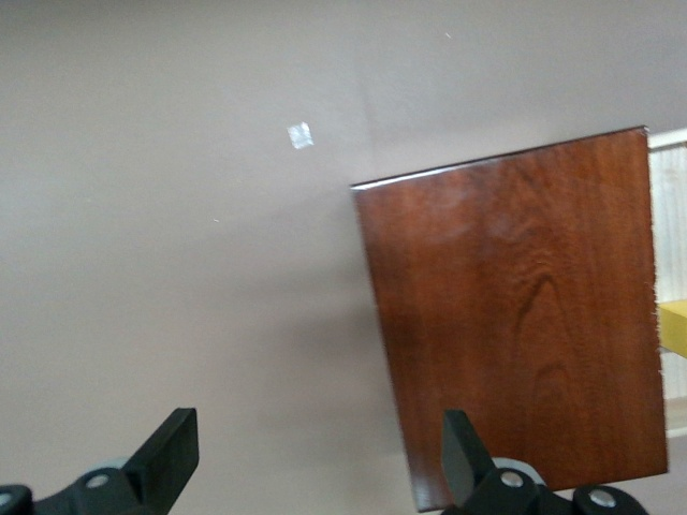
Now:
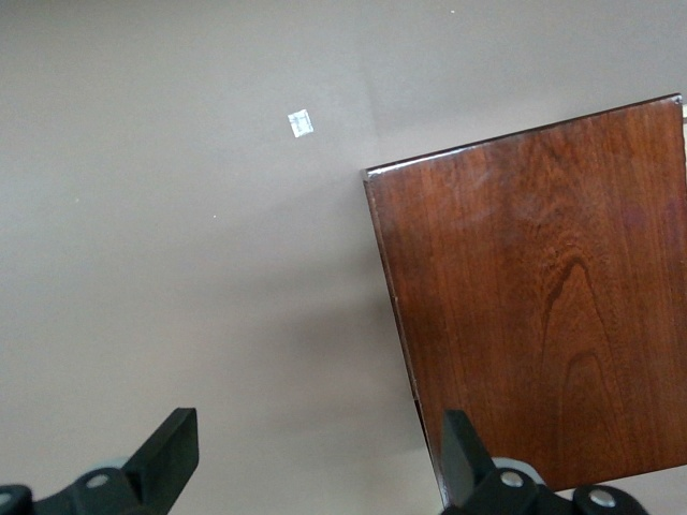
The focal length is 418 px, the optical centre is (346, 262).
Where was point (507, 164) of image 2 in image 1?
[482, 185]
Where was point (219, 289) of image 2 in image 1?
[217, 289]
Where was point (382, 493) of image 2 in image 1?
[366, 492]
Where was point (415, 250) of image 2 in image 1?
[395, 262]
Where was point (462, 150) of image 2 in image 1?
[440, 171]
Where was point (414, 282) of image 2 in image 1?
[393, 292]
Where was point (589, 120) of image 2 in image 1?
[560, 147]
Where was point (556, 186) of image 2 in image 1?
[528, 207]
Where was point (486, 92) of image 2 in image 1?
[478, 112]
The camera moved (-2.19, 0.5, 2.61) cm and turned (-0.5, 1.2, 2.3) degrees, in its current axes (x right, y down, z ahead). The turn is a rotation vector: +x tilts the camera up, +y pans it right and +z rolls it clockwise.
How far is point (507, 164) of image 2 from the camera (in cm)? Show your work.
Same point in image 1: (482, 185)
Lens distortion: small
With the camera's turn undone = (482, 185) rotated by (0.5, -1.2, -2.3) degrees = (469, 177)
Shift in x = 469 − 507 = -38 px
Pixels from centre = 469 − 346 = 123 px
Depth = (focal length × move right − pixels from centre × move ahead) / shift = (418 × (-2.19) − 123 × 2.61) / (-38) = (-915.42 − 321.03) / (-38) = -1236.45 / (-38) = 32.5 cm
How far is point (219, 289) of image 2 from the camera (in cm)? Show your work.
Same point in image 1: (217, 289)
Lens distortion: small
With the camera's turn undone = (217, 289) rotated by (0.5, -1.2, -2.3) degrees = (209, 291)
Shift in x = 209 − 219 = -10 px
Pixels from centre = 209 − 346 = -137 px
Depth = (focal length × move right − pixels from centre × move ahead) / shift = (418 × (-2.19) − (-137) × 2.61) / (-10) = (-915.42 − (-357.57)) / (-10) = -557.85 / (-10) = 55.8 cm
